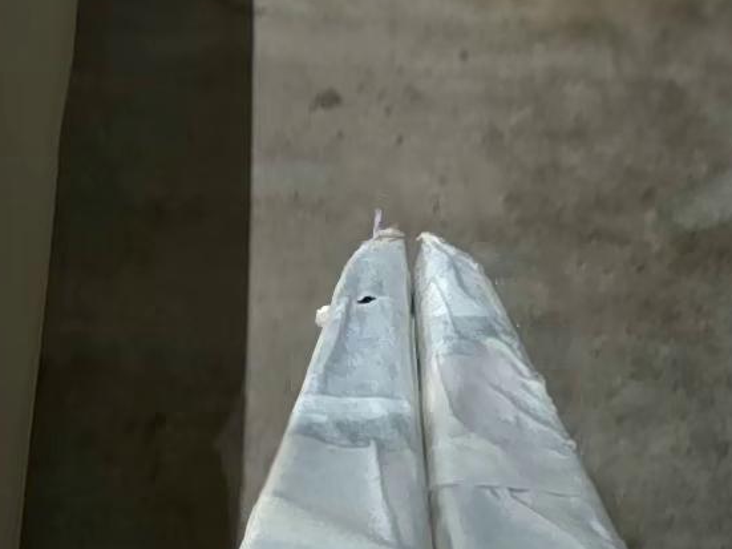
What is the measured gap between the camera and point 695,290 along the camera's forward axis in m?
0.779

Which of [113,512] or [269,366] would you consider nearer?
[113,512]

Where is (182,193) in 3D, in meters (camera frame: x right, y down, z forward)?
(-0.161, -0.069, 0.749)

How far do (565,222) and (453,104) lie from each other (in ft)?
0.495

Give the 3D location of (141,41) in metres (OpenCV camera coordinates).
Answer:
(-0.209, -0.214, 0.797)

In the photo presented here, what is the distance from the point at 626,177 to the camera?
2.660 ft

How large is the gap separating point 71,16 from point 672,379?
22.00 inches

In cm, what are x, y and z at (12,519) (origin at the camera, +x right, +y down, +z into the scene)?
(-20.0, 13.8, 47.1)

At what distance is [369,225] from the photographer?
737 mm

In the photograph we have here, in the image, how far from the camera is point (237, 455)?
67.8 centimetres

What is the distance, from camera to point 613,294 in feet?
2.519

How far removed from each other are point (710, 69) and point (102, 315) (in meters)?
0.620

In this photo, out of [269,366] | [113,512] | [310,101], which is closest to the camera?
[113,512]

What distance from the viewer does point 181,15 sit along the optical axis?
0.813 meters

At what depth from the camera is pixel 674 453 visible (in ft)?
2.378

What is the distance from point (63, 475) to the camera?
0.654m

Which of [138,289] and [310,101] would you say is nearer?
[138,289]

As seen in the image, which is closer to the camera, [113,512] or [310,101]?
[113,512]

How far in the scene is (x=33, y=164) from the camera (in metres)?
0.484

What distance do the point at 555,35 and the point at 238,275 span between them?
39.4cm

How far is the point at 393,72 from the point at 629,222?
0.257 metres

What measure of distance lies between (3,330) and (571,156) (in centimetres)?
55.4

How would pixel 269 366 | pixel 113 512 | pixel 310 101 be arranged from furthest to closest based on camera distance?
pixel 310 101 → pixel 269 366 → pixel 113 512
